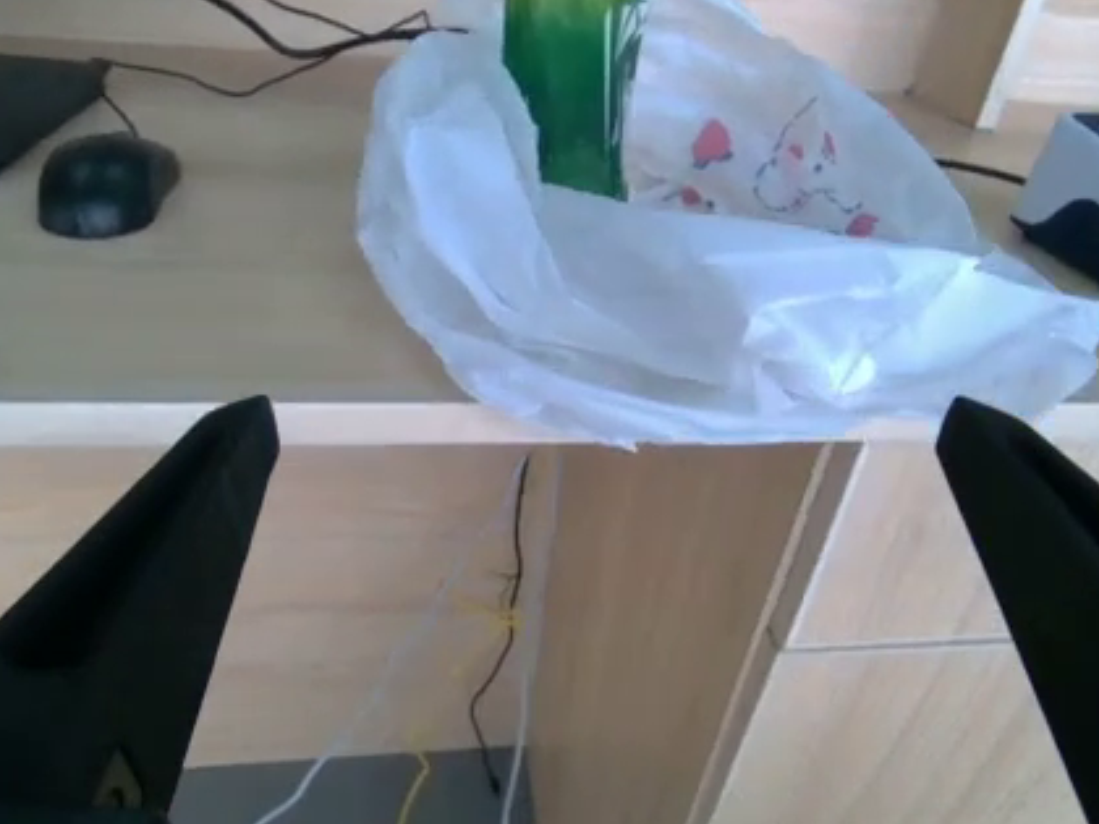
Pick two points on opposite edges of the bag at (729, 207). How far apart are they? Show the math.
Actual span ≈ 23.7 cm
Opposite edges: (359, 207), (966, 207)
Span in pixels = 966 − 359 = 607 px
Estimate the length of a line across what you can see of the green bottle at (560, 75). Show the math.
Actual span ≈ 5.4 cm
Opposite edges: (508, 68), (632, 85)
Span in pixels = √((632 − 508)² + (85 − 68)²) = 125 px
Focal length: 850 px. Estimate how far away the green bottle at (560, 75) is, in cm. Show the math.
Distance from the camera = focal length × actual span ÷ span in pixels = 850 × 5.4 ÷ 125 = 36.7 cm
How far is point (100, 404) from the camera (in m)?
0.280
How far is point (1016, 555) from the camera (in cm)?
11.1
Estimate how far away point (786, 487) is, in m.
0.387
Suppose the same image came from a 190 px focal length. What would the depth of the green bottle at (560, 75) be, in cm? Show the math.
Distance from the camera = focal length × actual span ÷ span in pixels = 190 × 5.4 ÷ 125 = 8.2 cm
